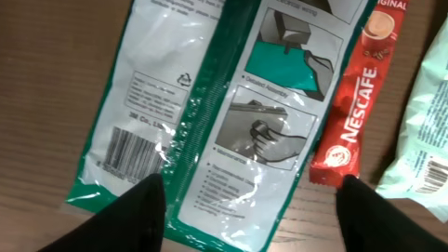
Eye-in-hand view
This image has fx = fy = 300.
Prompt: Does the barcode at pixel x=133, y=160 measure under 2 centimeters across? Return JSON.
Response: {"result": false}

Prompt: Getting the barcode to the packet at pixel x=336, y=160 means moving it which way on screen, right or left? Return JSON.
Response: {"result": "right"}

